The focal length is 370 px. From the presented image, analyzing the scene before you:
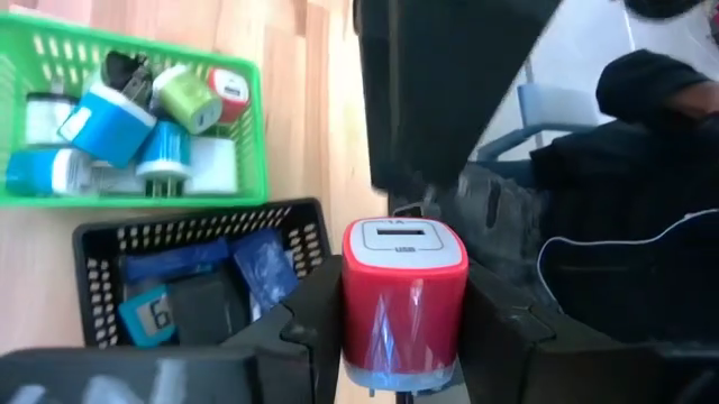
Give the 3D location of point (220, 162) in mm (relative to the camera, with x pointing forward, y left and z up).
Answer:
(275, 108, 33)

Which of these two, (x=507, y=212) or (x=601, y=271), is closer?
(x=601, y=271)

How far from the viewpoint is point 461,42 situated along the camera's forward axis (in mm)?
62

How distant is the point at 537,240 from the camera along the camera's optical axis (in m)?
0.831

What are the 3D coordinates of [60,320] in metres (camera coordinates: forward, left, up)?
(0.229, 0.193, -0.073)

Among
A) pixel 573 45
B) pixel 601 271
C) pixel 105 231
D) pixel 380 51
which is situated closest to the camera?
pixel 380 51

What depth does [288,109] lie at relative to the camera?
349 millimetres

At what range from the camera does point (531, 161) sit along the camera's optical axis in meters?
0.982

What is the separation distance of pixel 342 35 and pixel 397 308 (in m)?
0.393

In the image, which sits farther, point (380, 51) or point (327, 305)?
point (380, 51)

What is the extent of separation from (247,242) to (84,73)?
15.9 centimetres

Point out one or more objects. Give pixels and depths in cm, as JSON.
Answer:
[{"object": "red USB charger", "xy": [401, 297], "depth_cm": 7.7}]

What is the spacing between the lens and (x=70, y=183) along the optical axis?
20.6cm

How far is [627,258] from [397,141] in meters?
0.769

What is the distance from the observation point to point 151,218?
0.222 m

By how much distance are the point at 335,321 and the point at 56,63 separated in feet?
0.897

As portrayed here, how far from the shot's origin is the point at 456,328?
87 millimetres

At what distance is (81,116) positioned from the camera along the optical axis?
20.7 cm
